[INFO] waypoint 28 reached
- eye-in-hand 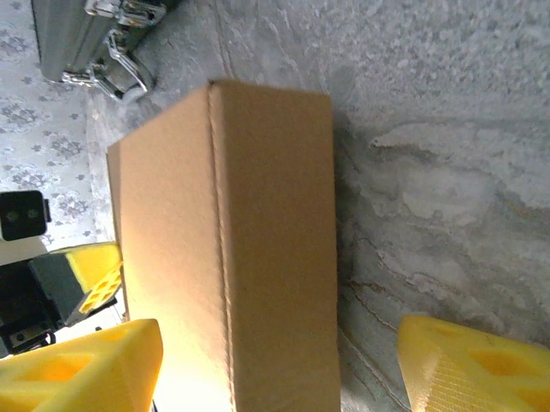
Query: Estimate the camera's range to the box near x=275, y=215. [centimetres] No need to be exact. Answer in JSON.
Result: {"estimate_cm": 9}
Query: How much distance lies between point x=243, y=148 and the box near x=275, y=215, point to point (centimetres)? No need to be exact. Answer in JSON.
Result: {"estimate_cm": 2}
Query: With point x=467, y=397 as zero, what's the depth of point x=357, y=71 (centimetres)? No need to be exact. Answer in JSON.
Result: {"estimate_cm": 5}
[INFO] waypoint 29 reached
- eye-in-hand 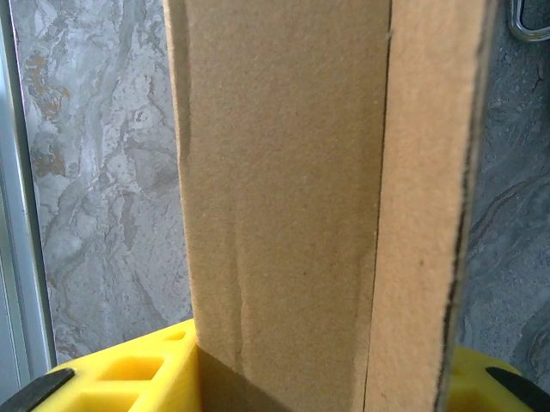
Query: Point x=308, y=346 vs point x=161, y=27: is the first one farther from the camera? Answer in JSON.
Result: {"estimate": false}
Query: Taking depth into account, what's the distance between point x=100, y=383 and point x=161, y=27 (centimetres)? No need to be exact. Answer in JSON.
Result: {"estimate_cm": 21}
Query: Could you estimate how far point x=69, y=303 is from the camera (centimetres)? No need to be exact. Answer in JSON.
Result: {"estimate_cm": 21}
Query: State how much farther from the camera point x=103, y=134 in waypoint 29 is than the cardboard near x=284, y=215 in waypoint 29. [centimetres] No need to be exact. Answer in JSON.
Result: {"estimate_cm": 14}
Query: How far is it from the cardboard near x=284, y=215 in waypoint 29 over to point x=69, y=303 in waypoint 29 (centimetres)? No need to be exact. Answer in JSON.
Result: {"estimate_cm": 21}
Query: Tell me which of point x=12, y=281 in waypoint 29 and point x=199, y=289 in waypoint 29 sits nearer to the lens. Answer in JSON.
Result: {"estimate": "point x=199, y=289 in waypoint 29"}
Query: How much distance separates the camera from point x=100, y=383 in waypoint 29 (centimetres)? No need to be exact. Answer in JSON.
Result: {"estimate_cm": 6}
